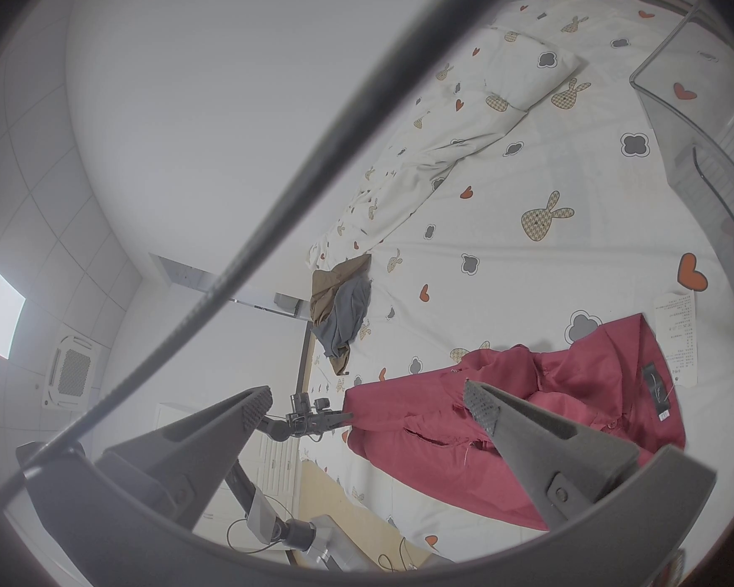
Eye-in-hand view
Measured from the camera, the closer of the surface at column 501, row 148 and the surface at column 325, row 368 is the surface at column 501, row 148.
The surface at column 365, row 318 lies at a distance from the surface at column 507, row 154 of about 0.639 m.
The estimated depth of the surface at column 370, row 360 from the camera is 0.653 m.
